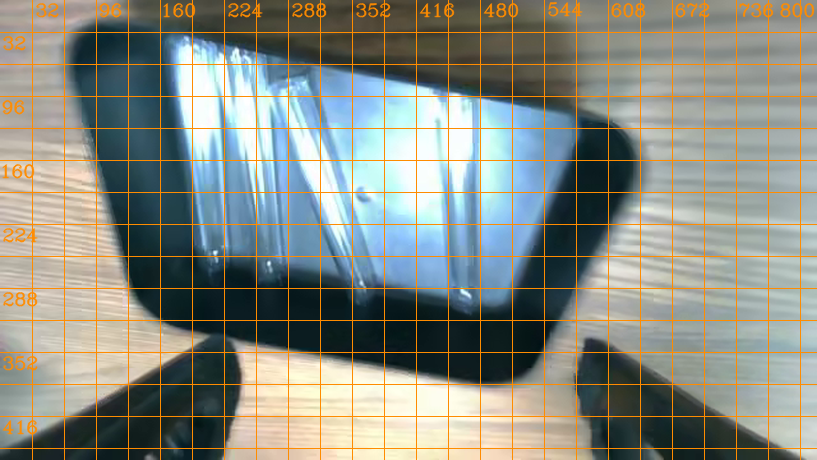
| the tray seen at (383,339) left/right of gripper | left |
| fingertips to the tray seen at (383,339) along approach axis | 3 inches |
